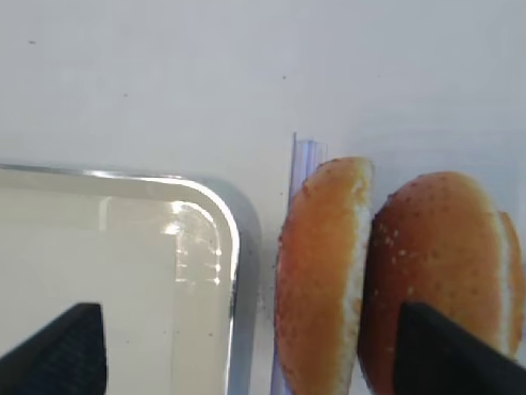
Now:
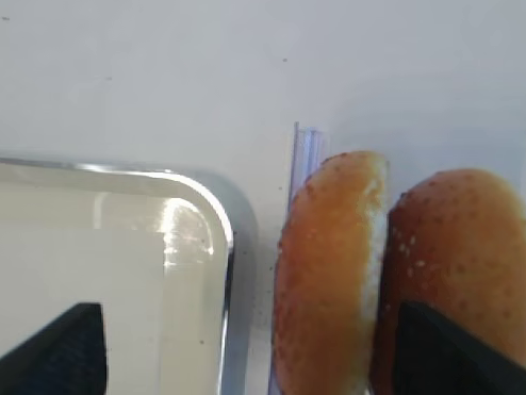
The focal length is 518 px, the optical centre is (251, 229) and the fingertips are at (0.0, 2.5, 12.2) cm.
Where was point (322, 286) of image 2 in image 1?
[315, 270]
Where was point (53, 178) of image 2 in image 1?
[62, 183]
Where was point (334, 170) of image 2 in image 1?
[326, 173]
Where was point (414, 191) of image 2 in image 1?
[399, 192]
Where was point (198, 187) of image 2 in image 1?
[207, 192]
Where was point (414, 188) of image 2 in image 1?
[399, 190]
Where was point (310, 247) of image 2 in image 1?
[305, 238]
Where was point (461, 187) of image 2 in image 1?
[437, 186]
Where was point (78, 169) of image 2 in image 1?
[86, 175]
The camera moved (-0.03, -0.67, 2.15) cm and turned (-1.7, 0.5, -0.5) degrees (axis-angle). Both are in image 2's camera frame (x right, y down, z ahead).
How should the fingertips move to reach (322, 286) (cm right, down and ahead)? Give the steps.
Match in image 1: (315, 270)
Lens distortion: small
Corrected for the turn = (315, 270) rotated by (1.7, -0.5, 0.5) degrees = (310, 255)
Disparity in y = 255 - 286 = -31 px
Pixels from centre = 255 - 229 = 26 px
Depth = (focal length * move down - pixels from centre * move ahead) / disparity = (518 * (-0.67) - 26 * 2.15) / (-31) = (-347.06 - 55.9) / (-31) = -402.96 / (-31) = 13.0 cm
Right of the camera = (x - centre x) * depth / focal length = (322 - 251) * 13.0 / 518 = 1.8 cm
Down from the camera = (y - centre y) * depth / focal length = (286 - 229) * 13.0 / 518 = 1.4 cm
From the fingertips = (right, down, depth) - fingertips = (1.8, 1.4, 13.0) - (0.0, 2.5, 12.2) = (1.8, -1.1, 0.8) cm
If I closed now, would that point be between the fingertips? maybe
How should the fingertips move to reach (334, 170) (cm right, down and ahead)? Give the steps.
Match in image 1: (326, 173)
Lens distortion: small
Corrected for the turn = (326, 173) rotated by (1.7, -0.5, 0.5) degrees = (322, 158)
Disparity in x = 322 - 334 = -12 px
Pixels from centre = 322 - 251 = 71 px
Depth = (focal length * move right - pixels from centre * move ahead) / disparity = (518 * (-0.03) - 71 * 2.15) / (-12) = (-15.54 - 152.65) / (-12) = -168.19 / (-12) = 14.0 cm
Right of the camera = (x - centre x) * depth / focal length = (334 - 251) * 14.0 / 518 = 2.2 cm
Down from the camera = (y - centre y) * depth / focal length = (170 - 229) * 14.0 / 518 = -1.6 cm
From the fingertips = (right, down, depth) - fingertips = (2.2, -1.6, 14.0) - (0.0, 2.5, 12.2) = (2.2, -4.1, 1.8) cm
If I closed now, would that point be between the fingertips? no
